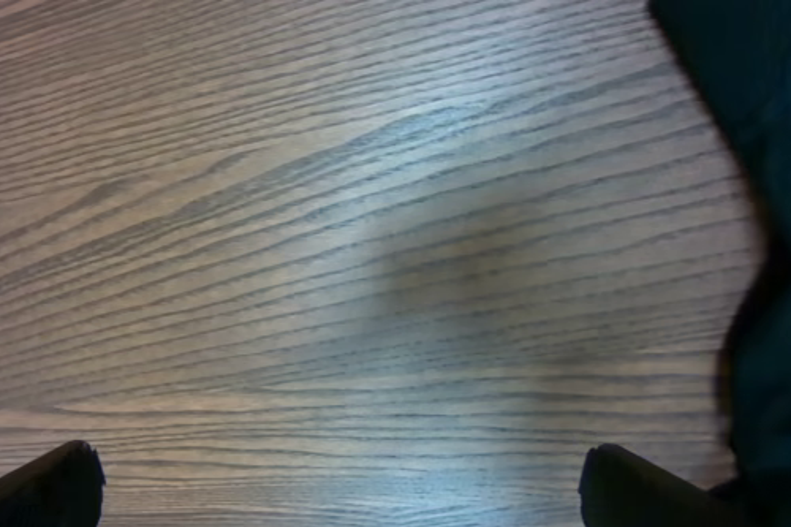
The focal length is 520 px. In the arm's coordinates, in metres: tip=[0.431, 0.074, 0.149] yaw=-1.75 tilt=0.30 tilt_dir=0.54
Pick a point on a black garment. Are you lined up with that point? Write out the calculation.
Black garment: at (761, 48)
Spot straight below the gripper: (408, 292)
Offset right in the picture: about 0.127 m
Offset up in the picture: about 0.101 m
Picture right, in the arm's axes = (cos(yaw), sin(yaw)) = (cos(-1.75), sin(-1.75)) = (-0.178, -0.984)
Picture up, in the arm's axes = (-sin(yaw), cos(yaw)) = (0.984, -0.178)
Move = offset right * picture right + offset up * picture up = 0.127 * (-0.178, -0.984) + 0.101 * (0.984, -0.178) = (0.077, -0.143) m
Target = tip + move = (0.431, 0.074) + (0.077, -0.143) = (0.508, -0.069) m
Distance to move = sqrt(0.077^2 + (-0.143)^2) = 0.162 m
Lined up (within 0.02 m)? 0.162 >= 0.02, so no
